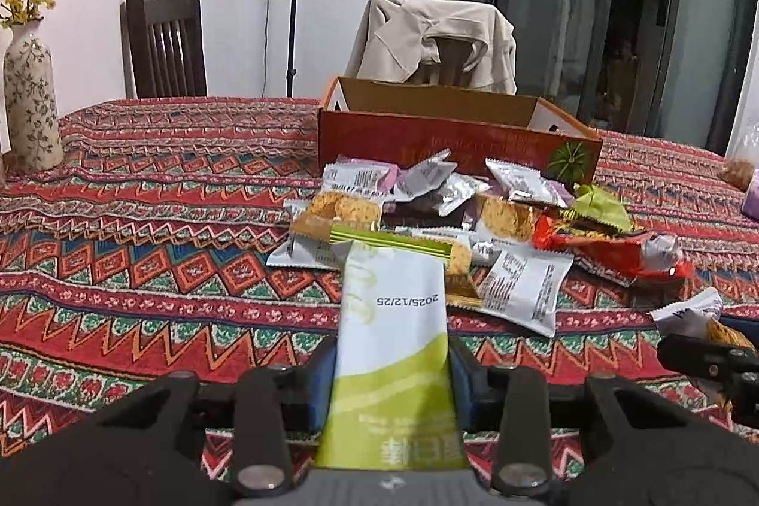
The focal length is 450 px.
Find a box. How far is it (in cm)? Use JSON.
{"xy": [369, 120], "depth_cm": 45.5}
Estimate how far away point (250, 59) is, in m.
1.601
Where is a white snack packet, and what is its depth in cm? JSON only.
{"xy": [518, 290], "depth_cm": 29.3}
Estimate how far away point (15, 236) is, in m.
0.298
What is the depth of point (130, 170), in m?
0.443
